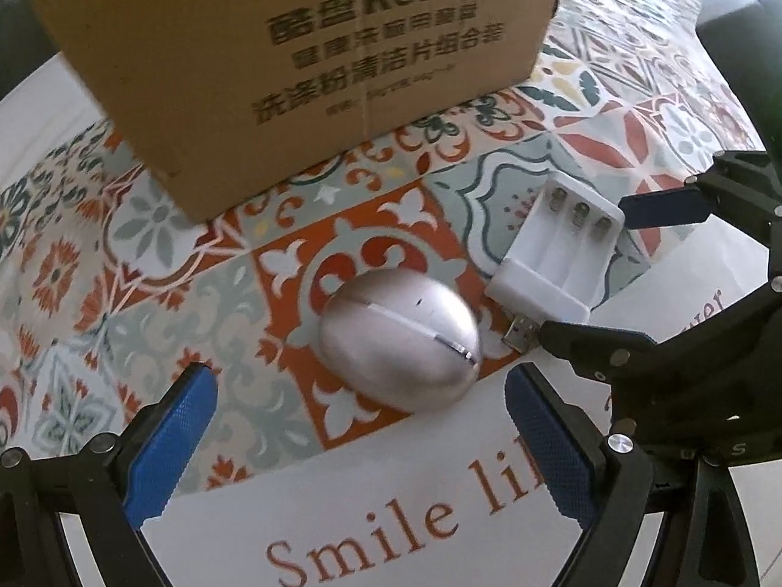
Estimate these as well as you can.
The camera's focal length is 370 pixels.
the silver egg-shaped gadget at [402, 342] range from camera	0.125 m.
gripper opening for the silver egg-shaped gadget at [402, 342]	0.060 m.
